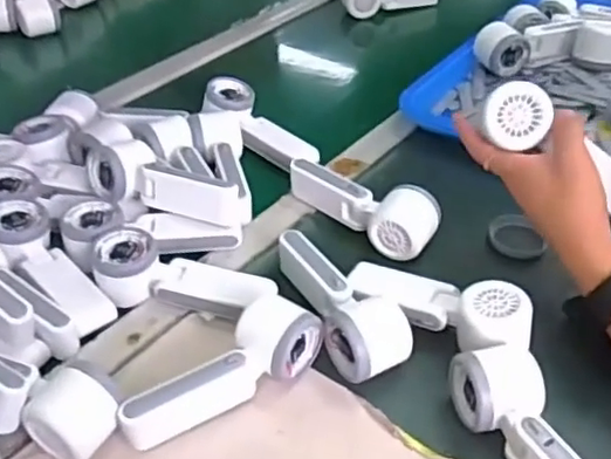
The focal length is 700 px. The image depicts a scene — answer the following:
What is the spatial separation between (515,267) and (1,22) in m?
0.91

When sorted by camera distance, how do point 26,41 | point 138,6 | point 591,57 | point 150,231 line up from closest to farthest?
point 150,231 → point 591,57 → point 26,41 → point 138,6

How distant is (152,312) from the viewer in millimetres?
630

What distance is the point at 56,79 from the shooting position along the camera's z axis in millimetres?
1228

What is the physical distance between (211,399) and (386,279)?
0.613 ft

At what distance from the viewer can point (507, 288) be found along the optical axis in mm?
576

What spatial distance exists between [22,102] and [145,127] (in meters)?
0.53

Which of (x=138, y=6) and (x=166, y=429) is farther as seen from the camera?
(x=138, y=6)

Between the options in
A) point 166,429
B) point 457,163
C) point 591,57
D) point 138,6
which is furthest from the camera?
point 138,6

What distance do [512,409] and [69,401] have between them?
322mm

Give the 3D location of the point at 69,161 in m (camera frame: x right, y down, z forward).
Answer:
(-0.269, -0.078, 0.803)

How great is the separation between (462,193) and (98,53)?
0.80 m

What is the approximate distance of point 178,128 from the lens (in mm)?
805

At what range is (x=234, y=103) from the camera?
2.780 ft

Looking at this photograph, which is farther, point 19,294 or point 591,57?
point 591,57

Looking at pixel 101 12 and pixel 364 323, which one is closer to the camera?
pixel 364 323

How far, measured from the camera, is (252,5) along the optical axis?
5.225 feet

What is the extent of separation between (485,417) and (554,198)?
0.599 ft

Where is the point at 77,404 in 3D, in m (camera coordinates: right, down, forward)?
(-0.165, 0.127, 0.513)

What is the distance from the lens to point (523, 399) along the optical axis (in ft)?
1.70

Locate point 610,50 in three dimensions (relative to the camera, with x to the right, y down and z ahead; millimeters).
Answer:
(403, -236, 921)

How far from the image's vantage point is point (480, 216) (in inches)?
29.81

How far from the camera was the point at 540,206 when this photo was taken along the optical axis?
1.864 feet
